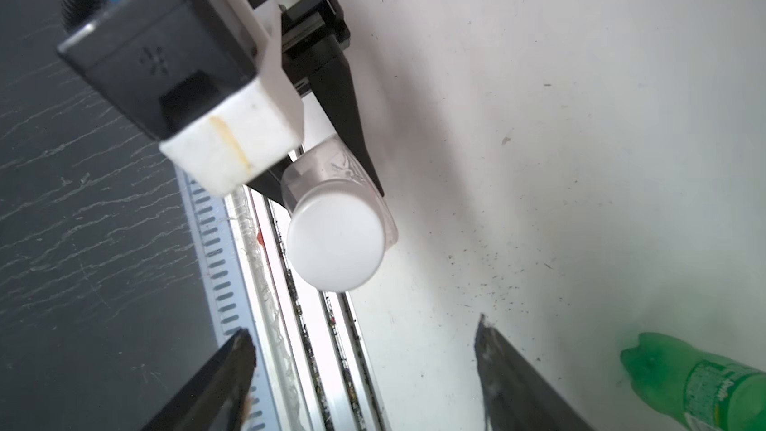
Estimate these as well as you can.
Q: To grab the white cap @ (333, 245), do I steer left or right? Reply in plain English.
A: Left, judging by the image.
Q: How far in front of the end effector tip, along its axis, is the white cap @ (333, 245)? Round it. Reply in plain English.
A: Approx. 3 centimetres.
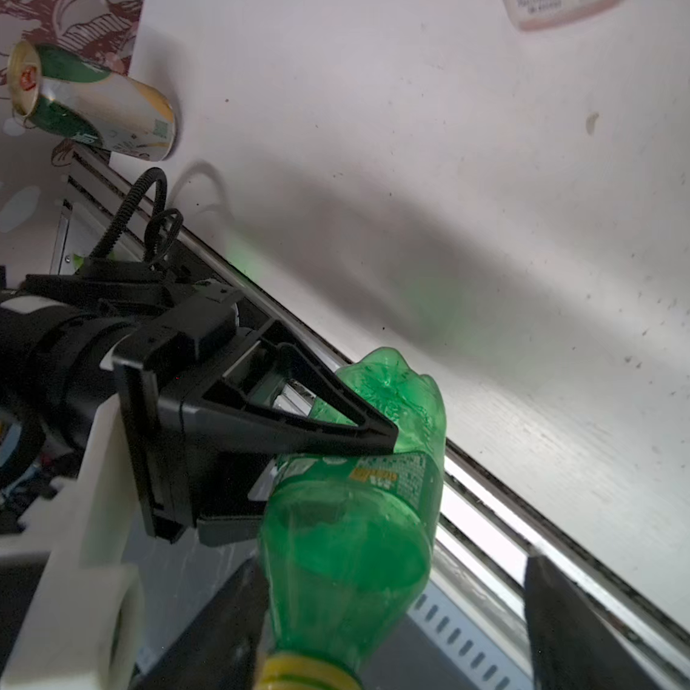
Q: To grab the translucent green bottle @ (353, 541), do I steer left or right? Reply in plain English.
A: Left, judging by the image.
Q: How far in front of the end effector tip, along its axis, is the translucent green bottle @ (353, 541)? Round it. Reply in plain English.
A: Approx. 3 centimetres.
